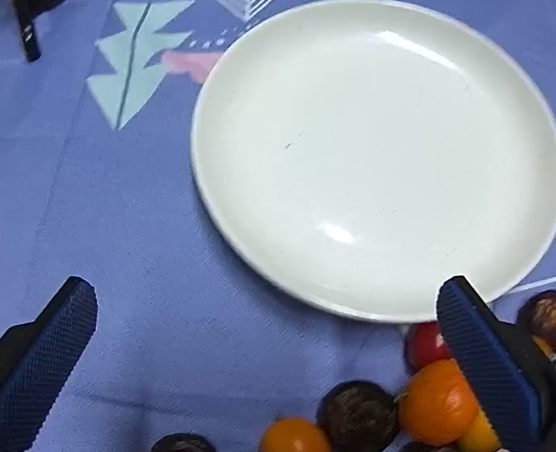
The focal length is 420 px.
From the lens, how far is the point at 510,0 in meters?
0.354

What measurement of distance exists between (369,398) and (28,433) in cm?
16.6

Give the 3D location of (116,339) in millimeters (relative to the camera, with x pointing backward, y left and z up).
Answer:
(-235, 96, -71)

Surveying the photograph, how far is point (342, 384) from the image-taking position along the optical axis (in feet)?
0.690

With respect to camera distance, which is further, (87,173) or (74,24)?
(74,24)

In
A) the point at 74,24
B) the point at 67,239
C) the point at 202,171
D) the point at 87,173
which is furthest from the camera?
the point at 74,24

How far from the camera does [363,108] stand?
0.292 meters

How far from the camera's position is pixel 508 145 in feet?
0.891

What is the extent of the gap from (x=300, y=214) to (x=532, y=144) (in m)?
0.177

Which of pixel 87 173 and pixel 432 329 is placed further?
pixel 87 173

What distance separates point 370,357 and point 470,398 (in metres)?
0.067

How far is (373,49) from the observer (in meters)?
0.312

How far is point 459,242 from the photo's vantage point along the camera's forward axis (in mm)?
247

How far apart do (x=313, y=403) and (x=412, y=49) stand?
0.898 ft

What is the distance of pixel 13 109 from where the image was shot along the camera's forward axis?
0.315m

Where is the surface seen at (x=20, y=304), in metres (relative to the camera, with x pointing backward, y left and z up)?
(-0.241, 0.171, -0.059)

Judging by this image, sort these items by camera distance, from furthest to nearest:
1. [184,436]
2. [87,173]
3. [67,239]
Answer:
1. [87,173]
2. [67,239]
3. [184,436]

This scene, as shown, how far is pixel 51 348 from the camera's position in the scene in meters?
0.086

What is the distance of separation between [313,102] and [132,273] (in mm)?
174

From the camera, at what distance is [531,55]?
32.0cm

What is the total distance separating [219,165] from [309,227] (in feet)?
0.220

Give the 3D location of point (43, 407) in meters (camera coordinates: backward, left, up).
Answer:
(-0.080, 0.053, -0.044)

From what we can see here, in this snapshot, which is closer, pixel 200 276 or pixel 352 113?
pixel 200 276
